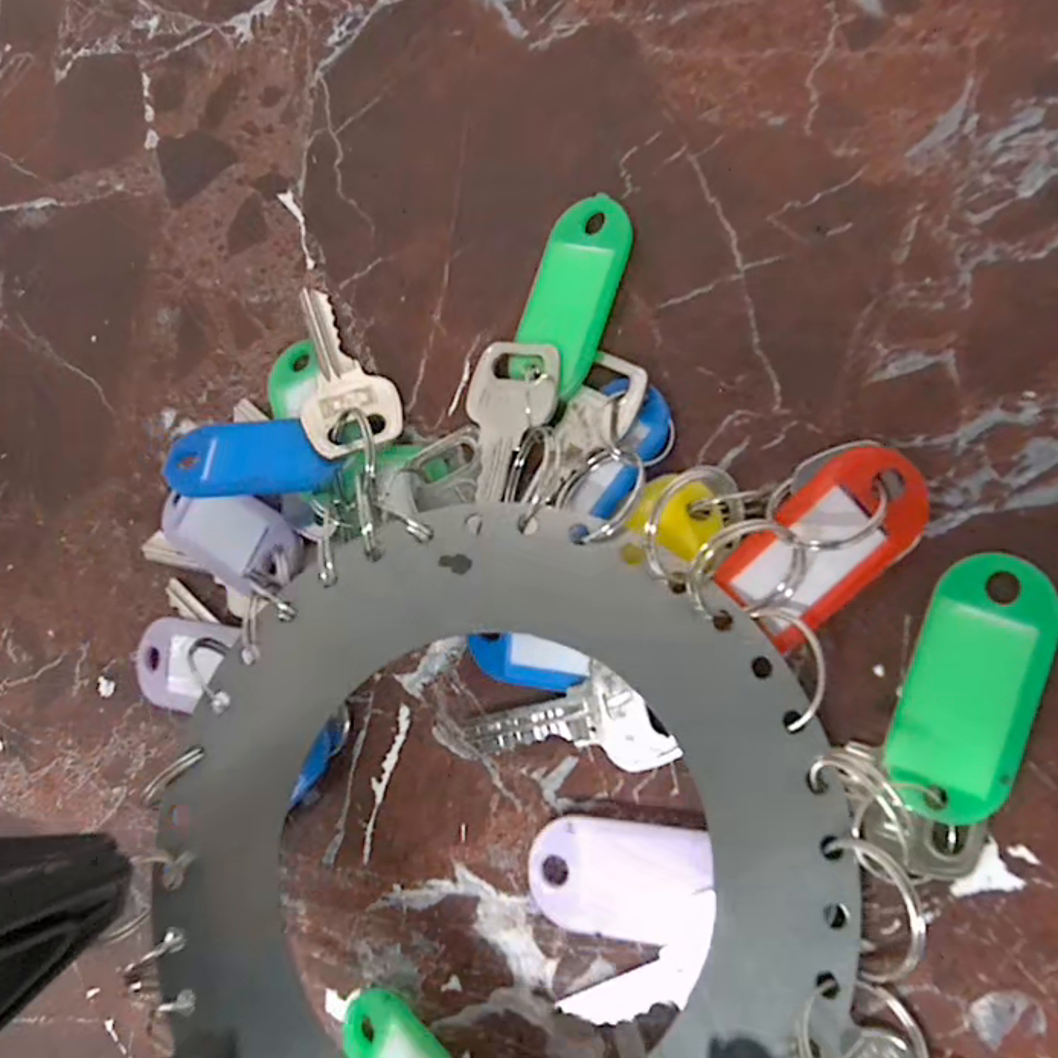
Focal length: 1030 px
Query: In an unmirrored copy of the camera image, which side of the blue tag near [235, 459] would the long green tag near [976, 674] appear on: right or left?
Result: right
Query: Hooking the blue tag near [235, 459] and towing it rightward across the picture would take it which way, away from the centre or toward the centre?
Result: toward the centre
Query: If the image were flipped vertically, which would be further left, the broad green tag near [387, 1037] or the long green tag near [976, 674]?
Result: the broad green tag
